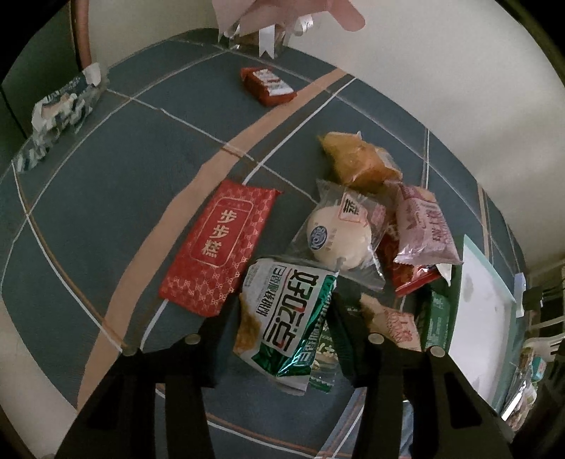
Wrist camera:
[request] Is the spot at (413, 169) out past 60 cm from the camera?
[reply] no
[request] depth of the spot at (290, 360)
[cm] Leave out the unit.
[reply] 9.0
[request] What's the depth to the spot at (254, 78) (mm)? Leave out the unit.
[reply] 232
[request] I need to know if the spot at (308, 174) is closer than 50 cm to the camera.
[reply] yes
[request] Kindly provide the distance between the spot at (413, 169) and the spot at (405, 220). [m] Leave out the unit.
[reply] 0.182
